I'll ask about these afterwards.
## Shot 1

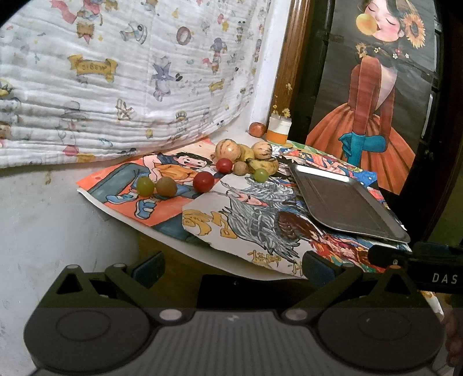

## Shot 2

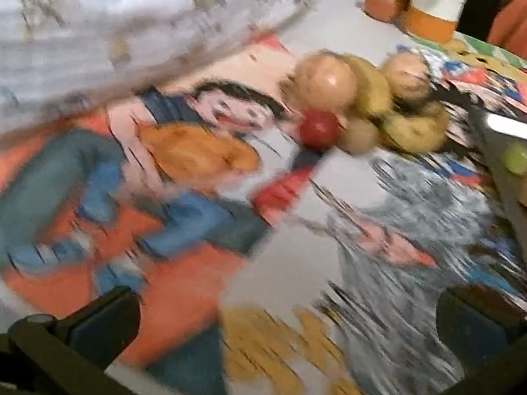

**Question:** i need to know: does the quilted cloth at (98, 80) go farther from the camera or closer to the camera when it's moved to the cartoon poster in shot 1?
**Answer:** Farther.

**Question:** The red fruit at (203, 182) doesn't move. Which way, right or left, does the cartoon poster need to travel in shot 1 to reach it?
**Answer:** Left.

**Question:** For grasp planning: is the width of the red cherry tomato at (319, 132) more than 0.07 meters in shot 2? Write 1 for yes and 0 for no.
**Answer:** 0

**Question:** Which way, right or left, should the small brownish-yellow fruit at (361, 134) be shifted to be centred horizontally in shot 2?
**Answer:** Left.

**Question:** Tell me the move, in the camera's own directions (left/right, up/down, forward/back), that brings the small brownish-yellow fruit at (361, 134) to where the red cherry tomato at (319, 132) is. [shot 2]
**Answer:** 0.030 meters left, 0.002 meters up and 0.000 meters back.

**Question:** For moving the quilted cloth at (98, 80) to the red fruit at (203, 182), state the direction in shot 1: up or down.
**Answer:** Down.

